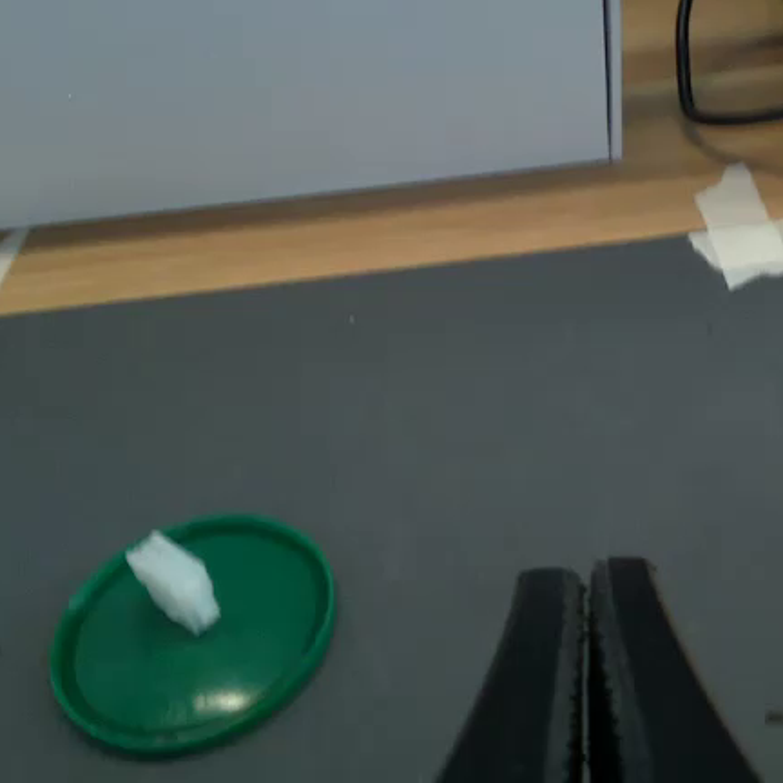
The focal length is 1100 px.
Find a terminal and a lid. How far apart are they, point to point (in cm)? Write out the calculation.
Terminal: at (174, 579), depth ≈ 34.8 cm
Lid: at (243, 657), depth ≈ 34.3 cm
Gap across the image ≈ 3.3 cm
Depth gap = 34.8 - 34.3 = 0.5 cm
Distance = √(gap across the image² + depth gap²) = √(3.3² + 0.5²) = 3.3 cm
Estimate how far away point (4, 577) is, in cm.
38.2
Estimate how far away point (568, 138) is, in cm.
55.8
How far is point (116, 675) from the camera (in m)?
0.342
